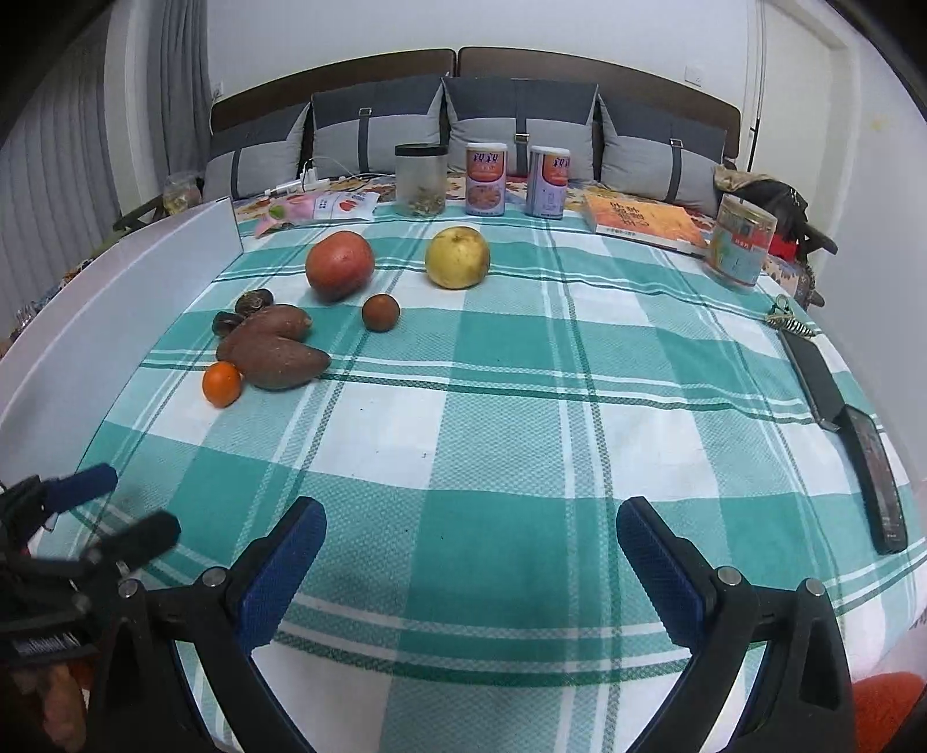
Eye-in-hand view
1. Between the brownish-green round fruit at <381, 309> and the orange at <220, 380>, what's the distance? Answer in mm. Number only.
138
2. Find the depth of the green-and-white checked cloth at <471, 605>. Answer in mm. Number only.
144
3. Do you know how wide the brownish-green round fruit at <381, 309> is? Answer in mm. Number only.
32
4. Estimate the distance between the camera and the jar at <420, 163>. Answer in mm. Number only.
450
